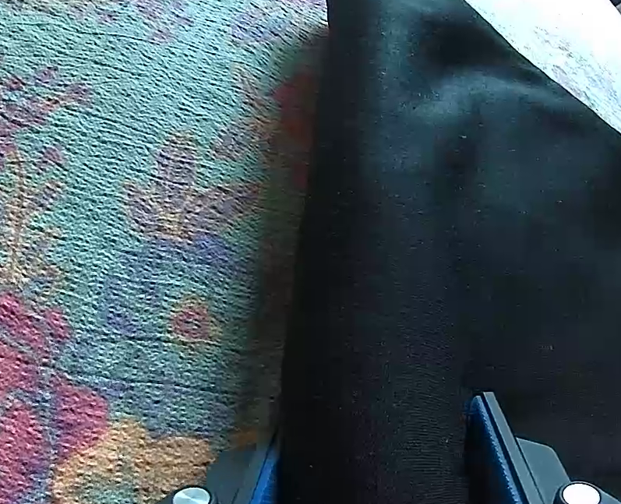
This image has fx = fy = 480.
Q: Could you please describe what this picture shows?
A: A gripper's two fingers are positioned around the edge of a piece of black fabric, which lies over a colourful floral-patterned textile, with a pale surface in the top right corner.
Q: So how far away from us is point (278, 280) in this picture, in centimeters?
A: About 15.1 centimeters
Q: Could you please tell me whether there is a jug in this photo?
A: No, there is no jug in view.
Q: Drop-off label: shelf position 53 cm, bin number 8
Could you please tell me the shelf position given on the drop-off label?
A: The shelf position is 53 cm.
Q: Depth to point (72, 204), please. (Unit: centimeters)
A: About 12.6 centimeters
Q: Depth-wise, point (319, 304) or the spot seen at (460, 249): which comes first?
A: Point (319, 304)
Q: What is the distance between the camera and point (217, 495), in centimeters?
A: About 8.1 centimeters
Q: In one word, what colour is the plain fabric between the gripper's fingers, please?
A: Black
